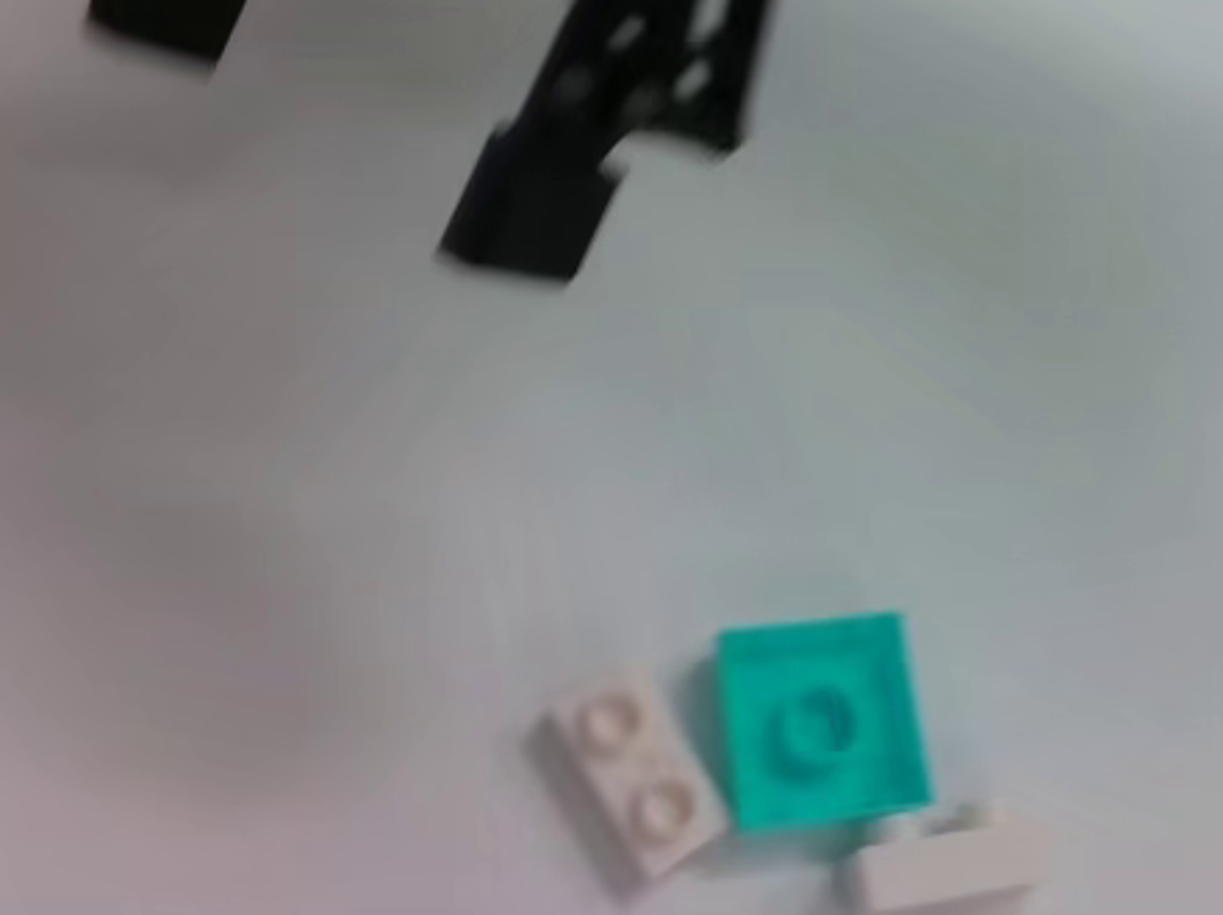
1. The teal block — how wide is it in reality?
3.4 cm
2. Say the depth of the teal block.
27.6 cm
